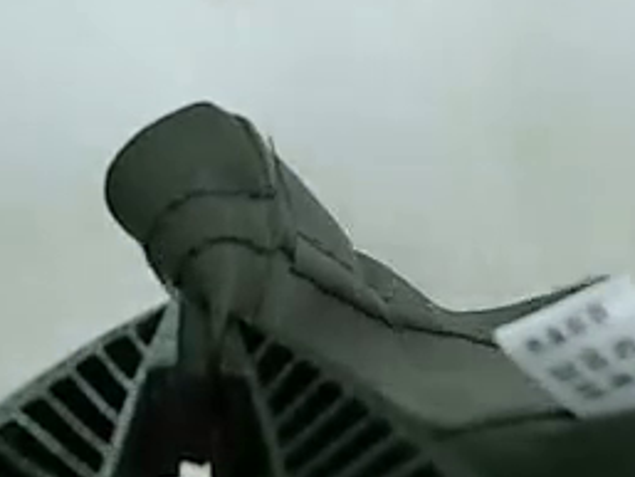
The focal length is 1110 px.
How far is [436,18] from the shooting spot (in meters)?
0.39

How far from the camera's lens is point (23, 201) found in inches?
17.24

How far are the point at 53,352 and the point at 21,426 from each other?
317mm

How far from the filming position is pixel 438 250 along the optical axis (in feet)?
1.22

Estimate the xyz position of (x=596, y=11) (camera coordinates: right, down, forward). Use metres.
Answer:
(0.093, -0.076, 0.372)

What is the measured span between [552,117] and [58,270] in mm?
192

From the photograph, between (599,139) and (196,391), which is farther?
(599,139)

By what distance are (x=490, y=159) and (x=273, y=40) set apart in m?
0.10

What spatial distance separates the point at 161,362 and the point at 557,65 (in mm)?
277

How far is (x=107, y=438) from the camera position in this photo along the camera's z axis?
0.368 ft

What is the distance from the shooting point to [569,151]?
364 mm

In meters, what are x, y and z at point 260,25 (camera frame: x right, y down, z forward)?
(-0.021, -0.080, 0.418)

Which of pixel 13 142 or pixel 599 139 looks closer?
pixel 599 139

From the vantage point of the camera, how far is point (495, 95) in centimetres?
37.8

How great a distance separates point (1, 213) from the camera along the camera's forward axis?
1.444 feet

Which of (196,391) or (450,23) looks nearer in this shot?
(196,391)

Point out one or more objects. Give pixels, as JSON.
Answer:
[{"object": "white neck tag", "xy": [609, 352]}, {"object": "shirt", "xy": [228, 203]}]

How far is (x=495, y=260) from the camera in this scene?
14.34 inches
